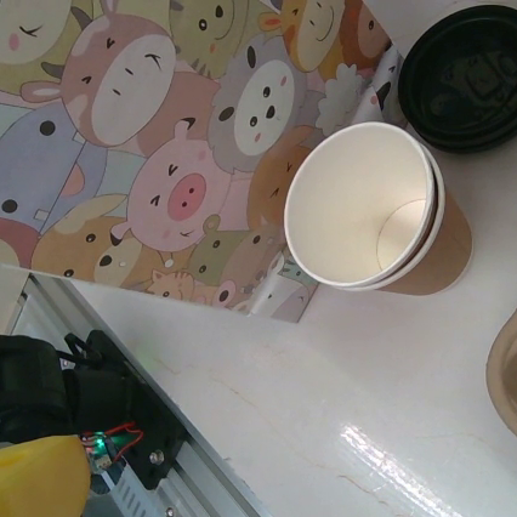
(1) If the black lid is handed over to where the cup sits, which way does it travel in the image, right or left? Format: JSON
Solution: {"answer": "left"}
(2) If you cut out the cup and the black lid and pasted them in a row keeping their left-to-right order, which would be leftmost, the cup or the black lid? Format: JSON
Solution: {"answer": "the cup"}
